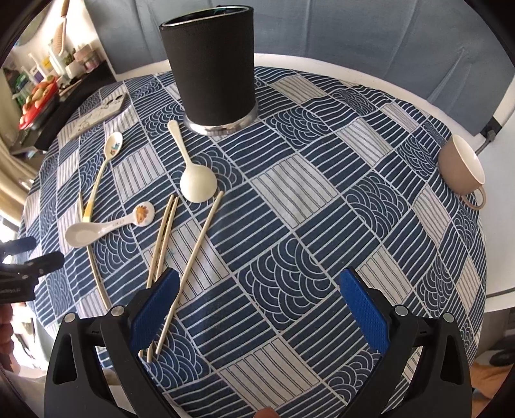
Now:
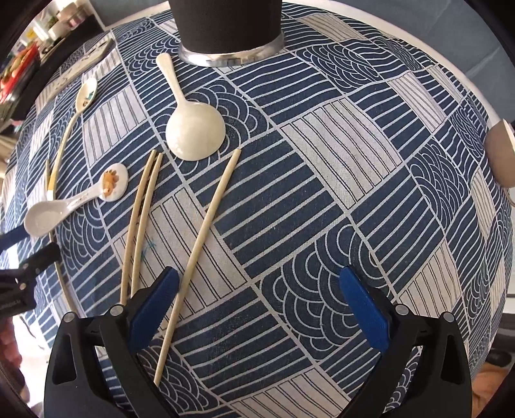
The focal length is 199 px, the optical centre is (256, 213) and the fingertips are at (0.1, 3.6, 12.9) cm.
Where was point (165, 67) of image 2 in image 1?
[175, 133]
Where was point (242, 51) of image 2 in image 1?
[227, 124]
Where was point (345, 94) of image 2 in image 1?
[298, 151]
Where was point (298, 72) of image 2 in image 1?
[265, 138]
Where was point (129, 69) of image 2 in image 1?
[146, 129]
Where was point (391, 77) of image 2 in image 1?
[340, 128]
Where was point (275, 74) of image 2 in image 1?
[250, 141]
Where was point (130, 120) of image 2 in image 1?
[153, 172]
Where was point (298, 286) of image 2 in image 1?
[261, 277]
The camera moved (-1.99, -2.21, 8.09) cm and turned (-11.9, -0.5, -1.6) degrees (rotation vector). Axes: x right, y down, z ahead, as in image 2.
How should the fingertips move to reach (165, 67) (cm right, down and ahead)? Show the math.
Same point in image 1: (175, 133)
Lens distortion: too large to triangulate
Depth by eye ≈ 14.3 cm
Right of the camera ≈ -9.2 cm
Down from the camera ≈ -14.7 cm
From the fingertips = (right, down, depth) − fingertips = (-9.2, -14.7, 14.3) − (0.1, 3.6, 12.9) = (-9.3, -18.3, 1.4) cm
Between the fingers? no
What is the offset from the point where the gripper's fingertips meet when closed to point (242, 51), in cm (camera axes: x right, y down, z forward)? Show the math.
Same point in image 1: (227, 124)
Lens distortion: too large to triangulate
Depth by eye ≈ 13.5 cm
Right of the camera ≈ -1.3 cm
Down from the camera ≈ -14.7 cm
From the fingertips = (right, down, depth) − fingertips = (-1.3, -14.7, 13.5) − (0.1, 3.6, 12.9) = (-1.4, -18.3, 0.6) cm
Between the fingers? no
